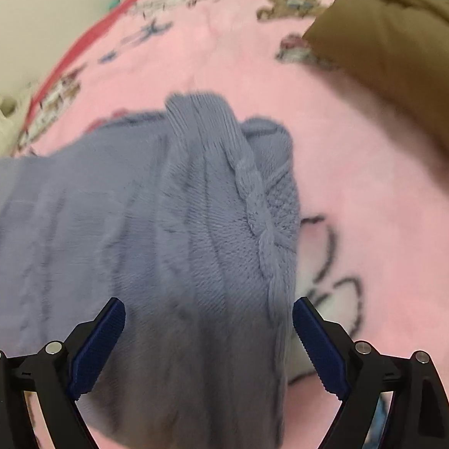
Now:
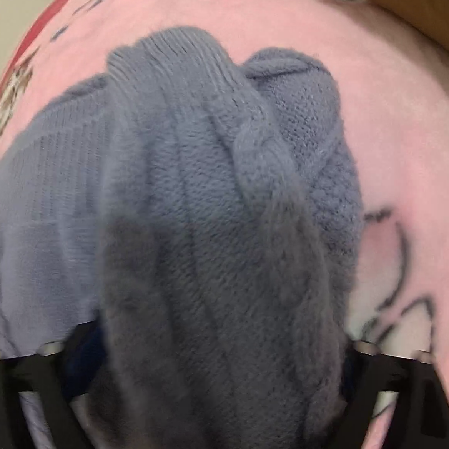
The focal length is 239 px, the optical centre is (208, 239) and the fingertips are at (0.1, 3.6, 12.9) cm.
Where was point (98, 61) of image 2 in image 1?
[142, 95]
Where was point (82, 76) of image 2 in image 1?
[129, 104]
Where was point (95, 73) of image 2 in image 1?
[144, 107]
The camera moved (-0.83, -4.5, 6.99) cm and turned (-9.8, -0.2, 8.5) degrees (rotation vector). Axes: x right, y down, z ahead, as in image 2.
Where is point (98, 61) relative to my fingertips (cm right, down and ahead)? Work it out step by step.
Same point in image 1: (142, 95)
Lens distortion: too large to triangulate
Depth ≈ 18.4 cm
Right of the camera ≈ -12.0 cm
Down from the camera ≈ -19.3 cm
From the fingertips = (right, down, depth) - fingertips = (-12.0, -19.3, 18.4) - (0.1, 3.6, 12.9) = (-12.1, -22.9, 5.5) cm
Between the fingers? no
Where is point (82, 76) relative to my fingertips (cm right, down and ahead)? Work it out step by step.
Same point in image 1: (129, 104)
Lens distortion: too large to triangulate
Depth ≈ 19.0 cm
Right of the camera ≈ -14.0 cm
Down from the camera ≈ -18.0 cm
From the fingertips = (right, down, depth) - fingertips = (-14.0, -18.0, 19.0) - (0.1, 3.6, 12.9) = (-14.1, -21.6, 6.1) cm
Between the fingers? no
